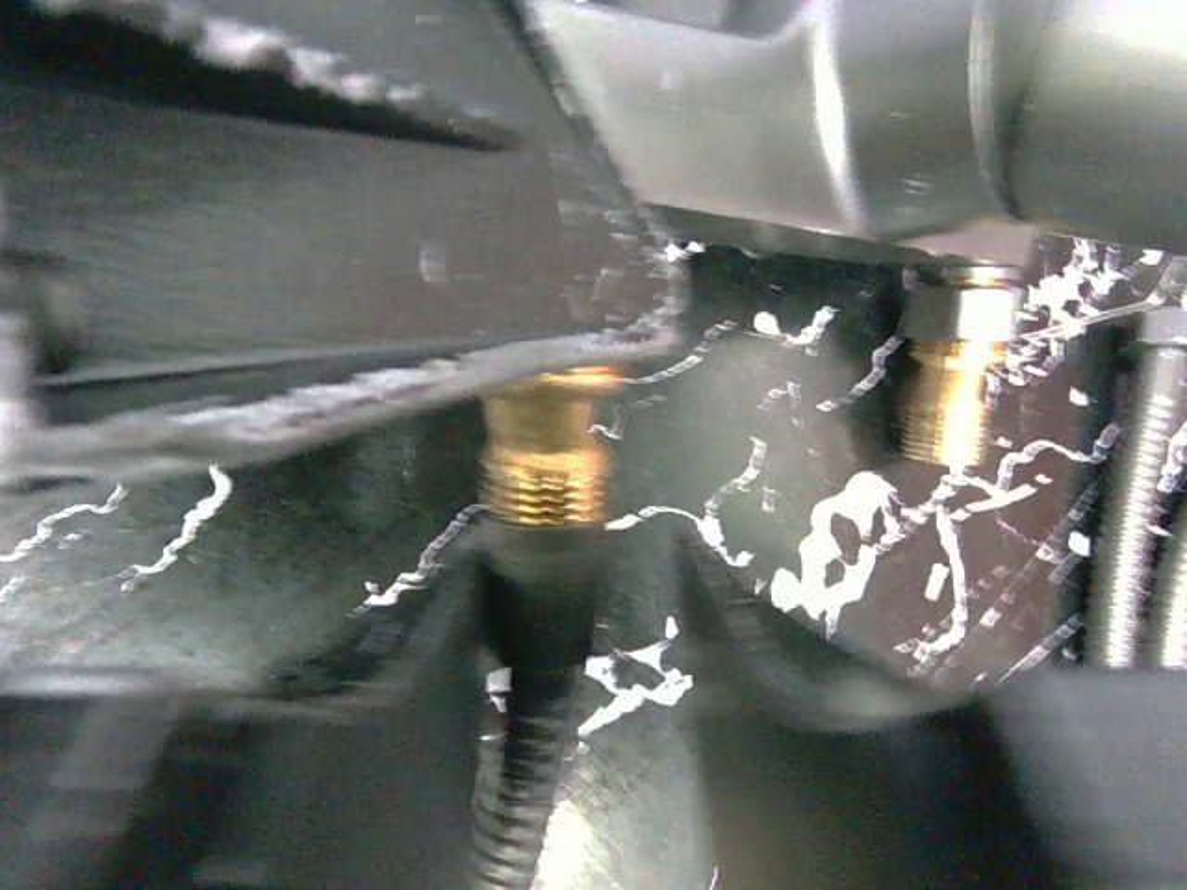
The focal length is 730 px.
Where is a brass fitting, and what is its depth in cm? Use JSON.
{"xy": [546, 464], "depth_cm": 10.8}
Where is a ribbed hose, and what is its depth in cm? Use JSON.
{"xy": [516, 796], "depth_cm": 12.3}
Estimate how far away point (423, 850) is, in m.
0.073
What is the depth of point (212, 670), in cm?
13.8
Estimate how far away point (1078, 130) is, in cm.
10.8
